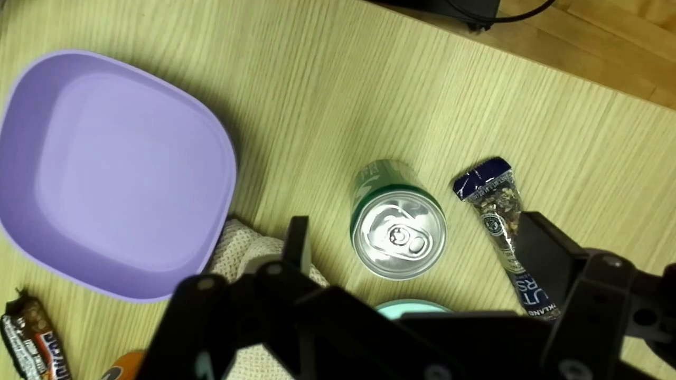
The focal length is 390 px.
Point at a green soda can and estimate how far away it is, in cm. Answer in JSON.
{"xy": [397, 223], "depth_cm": 21.6}
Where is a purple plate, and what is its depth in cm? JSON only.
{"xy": [118, 168], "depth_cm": 32.5}
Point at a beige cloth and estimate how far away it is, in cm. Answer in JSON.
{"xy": [243, 244], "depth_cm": 32.0}
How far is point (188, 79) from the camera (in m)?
0.31
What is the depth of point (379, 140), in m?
0.31
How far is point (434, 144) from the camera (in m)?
0.31
